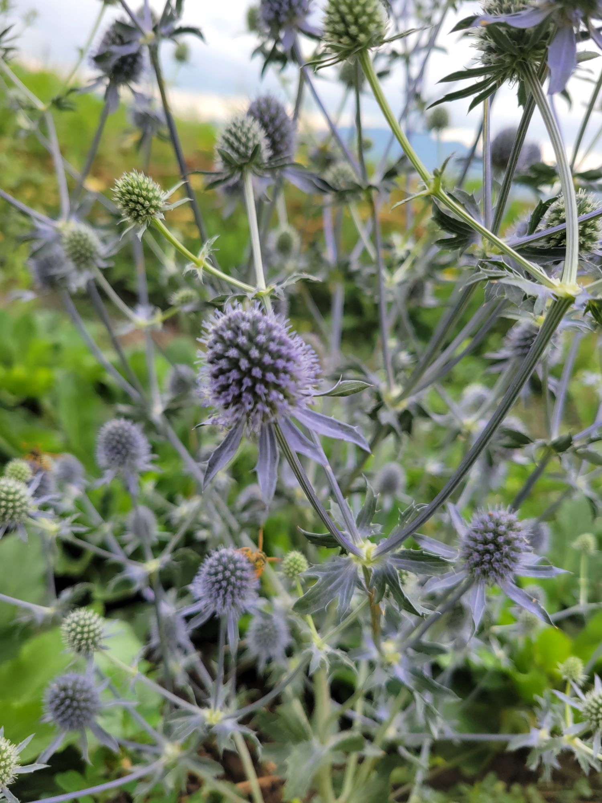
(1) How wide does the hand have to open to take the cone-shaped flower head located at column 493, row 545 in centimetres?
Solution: 1.6 centimeters
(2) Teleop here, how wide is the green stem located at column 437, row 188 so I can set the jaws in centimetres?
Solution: 0.2 centimeters
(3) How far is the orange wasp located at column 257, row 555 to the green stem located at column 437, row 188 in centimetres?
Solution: 8.9 centimeters
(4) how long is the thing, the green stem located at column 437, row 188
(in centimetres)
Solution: 5.2 centimeters
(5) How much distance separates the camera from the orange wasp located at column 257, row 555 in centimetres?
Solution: 16.0 centimeters
